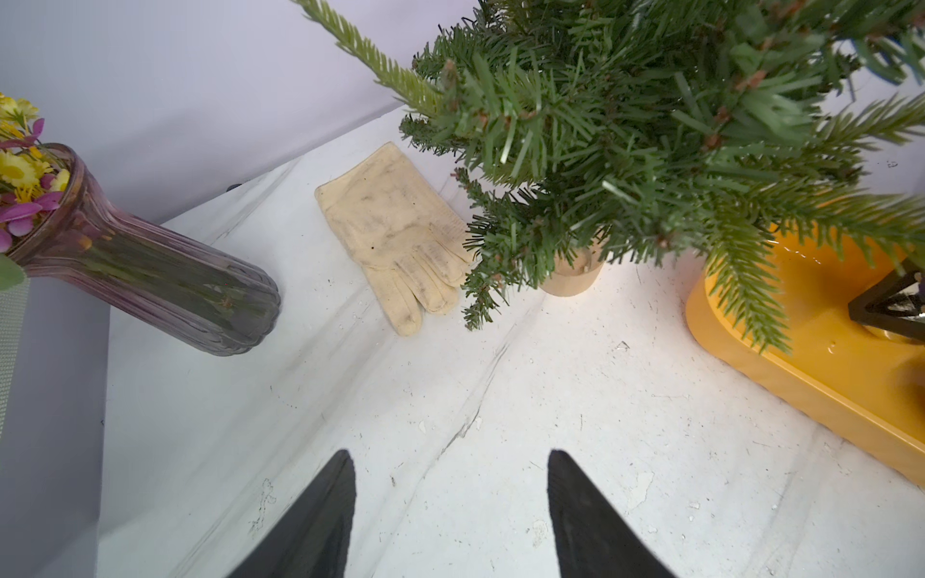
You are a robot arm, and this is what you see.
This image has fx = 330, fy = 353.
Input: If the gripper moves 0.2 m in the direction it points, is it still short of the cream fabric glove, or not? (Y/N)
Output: Y
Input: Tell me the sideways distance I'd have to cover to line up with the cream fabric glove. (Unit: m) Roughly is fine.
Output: left: 0.07 m
